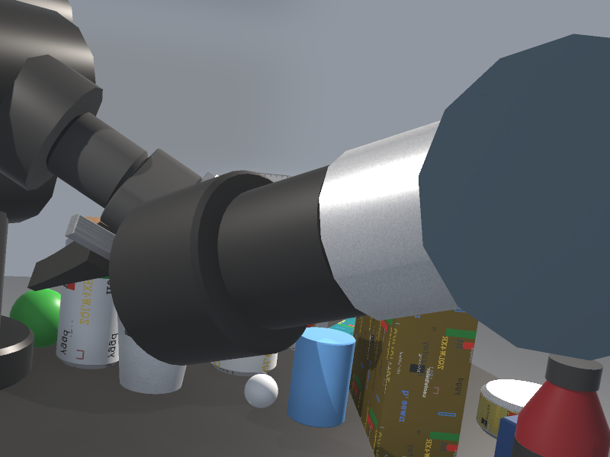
Operator: Tell me which of the spot at pixel (226, 289) and the spot at pixel (60, 299) is more distant from the lens. Tell me briefly.
Robot: The spot at pixel (60, 299) sits farther back.
Operator: Work out which of the cylinder at (321, 377) and the bottle at (564, 413) is closer to the camera. Tell me briefly.
Robot: The bottle is closer to the camera.
Operator: Is the gap between the camera and the ball at (39, 314) smaller than 1200 mm?
Robot: Yes.
